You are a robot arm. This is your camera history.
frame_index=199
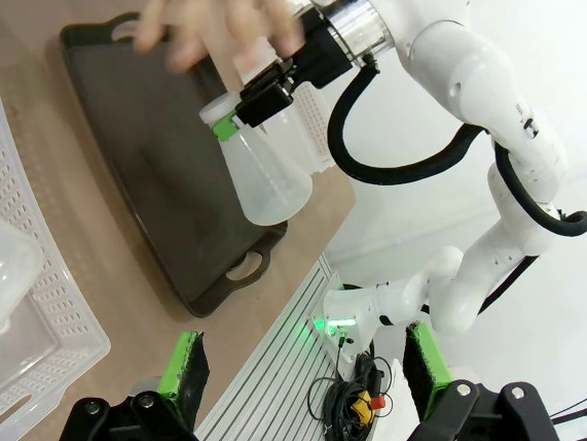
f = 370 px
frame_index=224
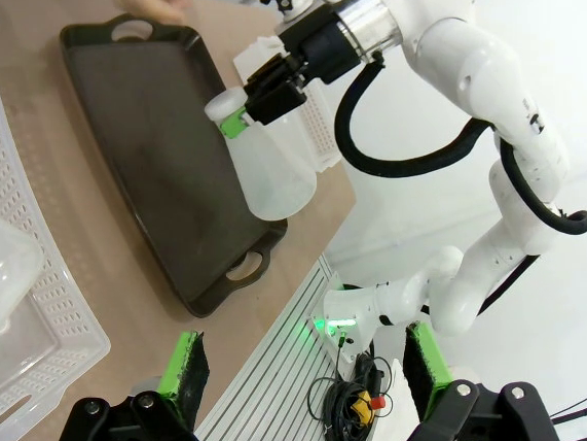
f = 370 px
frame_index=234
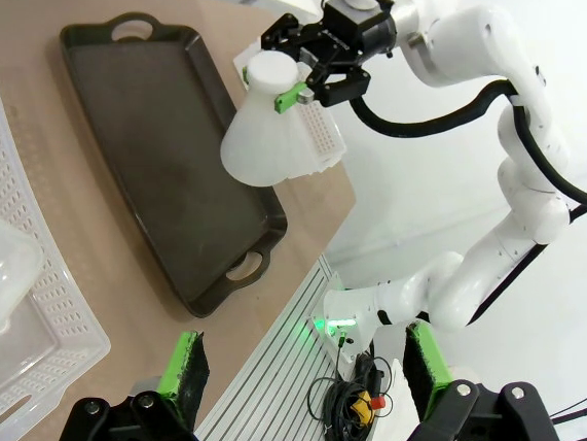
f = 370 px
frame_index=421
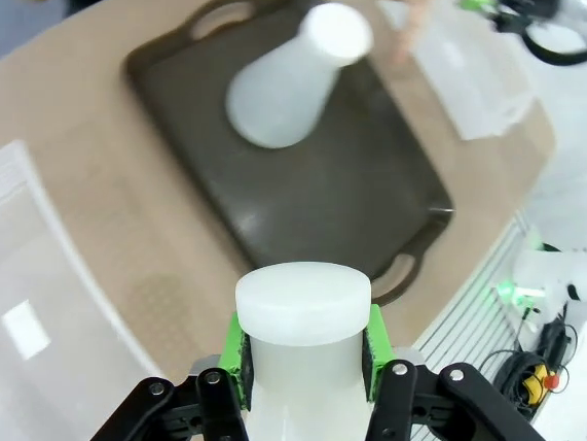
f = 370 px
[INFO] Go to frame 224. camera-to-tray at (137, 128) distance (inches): 17.5
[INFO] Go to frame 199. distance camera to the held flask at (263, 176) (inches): 17.9
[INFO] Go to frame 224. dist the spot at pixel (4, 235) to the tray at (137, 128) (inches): 10.8
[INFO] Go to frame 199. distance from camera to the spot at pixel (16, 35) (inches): 11.8
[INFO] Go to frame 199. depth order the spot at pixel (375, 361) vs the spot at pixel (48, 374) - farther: spot at pixel (375, 361)
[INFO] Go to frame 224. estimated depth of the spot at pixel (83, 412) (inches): 3.3
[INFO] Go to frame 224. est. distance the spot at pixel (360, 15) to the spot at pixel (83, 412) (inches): 15.7
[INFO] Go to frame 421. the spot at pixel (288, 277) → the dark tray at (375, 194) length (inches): 14.2
